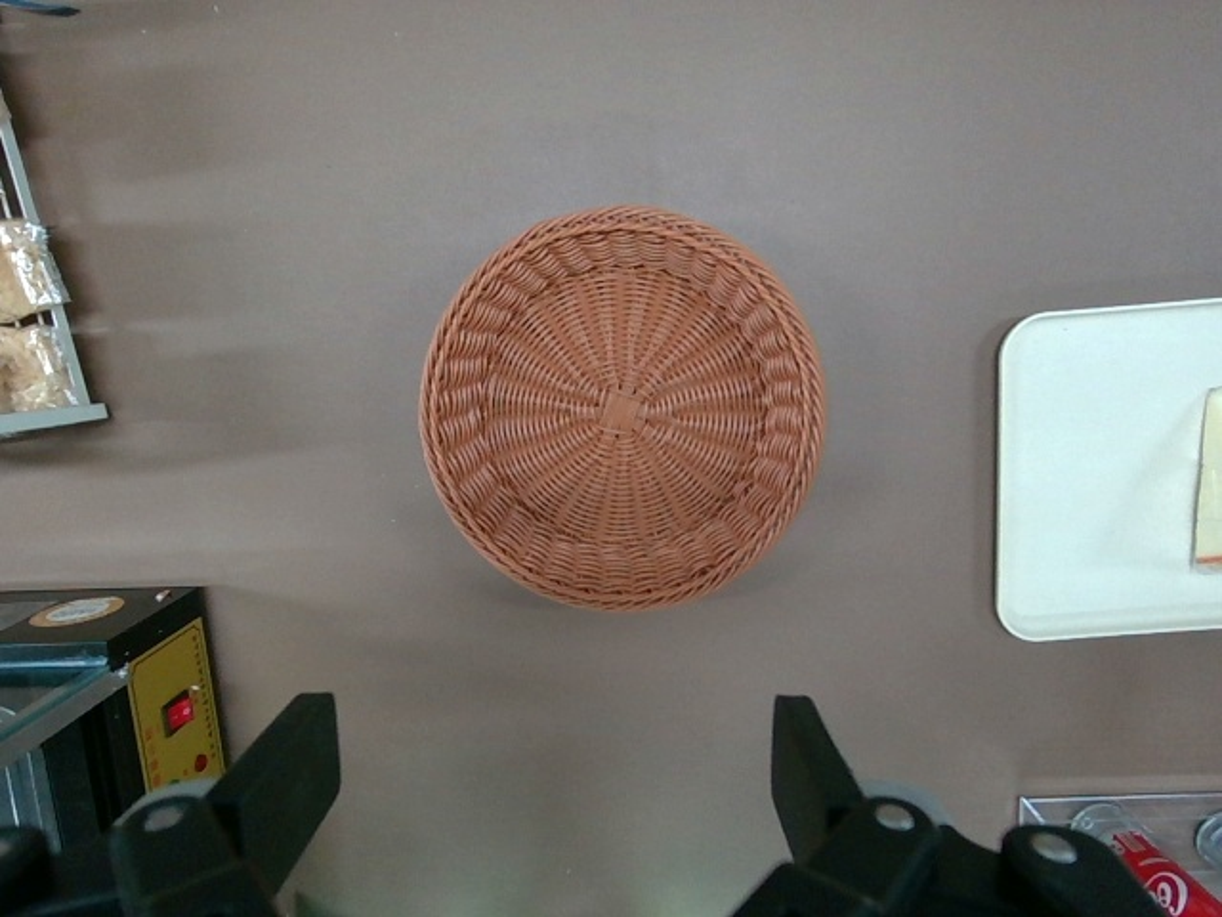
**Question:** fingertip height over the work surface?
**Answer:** 43.7 cm

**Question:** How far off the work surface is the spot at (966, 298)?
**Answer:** 0.0 cm

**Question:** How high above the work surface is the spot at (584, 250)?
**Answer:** 3.7 cm

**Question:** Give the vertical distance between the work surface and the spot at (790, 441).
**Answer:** 4.5 cm

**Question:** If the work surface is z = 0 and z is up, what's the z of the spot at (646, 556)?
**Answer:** 2.3 cm

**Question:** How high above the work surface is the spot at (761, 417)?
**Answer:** 1.7 cm

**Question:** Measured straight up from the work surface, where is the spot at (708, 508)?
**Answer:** 1.7 cm

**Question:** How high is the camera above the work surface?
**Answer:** 58.8 cm

